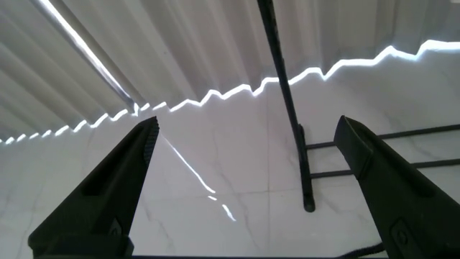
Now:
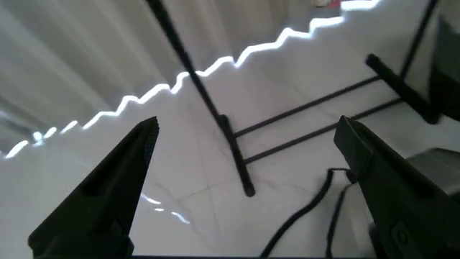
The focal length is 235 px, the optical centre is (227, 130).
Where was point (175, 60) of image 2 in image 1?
[263, 63]
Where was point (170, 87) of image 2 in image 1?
[252, 89]
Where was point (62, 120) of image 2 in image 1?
[155, 99]
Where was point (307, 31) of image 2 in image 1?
[415, 53]
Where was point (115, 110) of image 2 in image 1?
[200, 100]
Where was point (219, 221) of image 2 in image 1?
[272, 226]
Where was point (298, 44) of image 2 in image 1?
[400, 66]
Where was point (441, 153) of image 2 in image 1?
out of view
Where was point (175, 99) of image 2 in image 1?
[254, 101]
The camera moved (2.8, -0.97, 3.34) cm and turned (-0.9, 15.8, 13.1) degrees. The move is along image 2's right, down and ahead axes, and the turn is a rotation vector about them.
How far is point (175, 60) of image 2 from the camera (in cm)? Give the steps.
Same point in image 1: (263, 63)
Lens distortion: small
Without the rotation = (263, 63) rotated by (0.9, -15.8, -13.1) degrees = (182, 60)
Disparity in x = 182 - 175 = 7 px, too small to triangulate
Depth ≈ 115.0 cm
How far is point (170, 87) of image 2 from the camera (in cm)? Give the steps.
Same point in image 1: (252, 89)
Lens distortion: small
Without the rotation = (252, 89) rotated by (0.9, -15.8, -13.1) degrees = (177, 87)
Disparity in x = 177 - 170 = 7 px, too small to triangulate
Depth ≈ 118.9 cm
